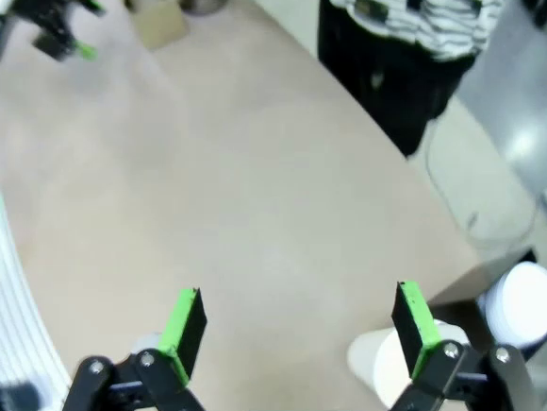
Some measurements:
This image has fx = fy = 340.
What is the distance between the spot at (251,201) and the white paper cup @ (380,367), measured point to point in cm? 29 cm
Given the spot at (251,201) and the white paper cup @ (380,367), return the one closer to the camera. the white paper cup @ (380,367)
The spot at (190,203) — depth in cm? 47 cm
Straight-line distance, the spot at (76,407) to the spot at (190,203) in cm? 41 cm
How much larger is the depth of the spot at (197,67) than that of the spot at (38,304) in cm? 13 cm
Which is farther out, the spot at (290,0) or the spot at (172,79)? the spot at (290,0)
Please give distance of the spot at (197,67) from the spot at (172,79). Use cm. 5 cm
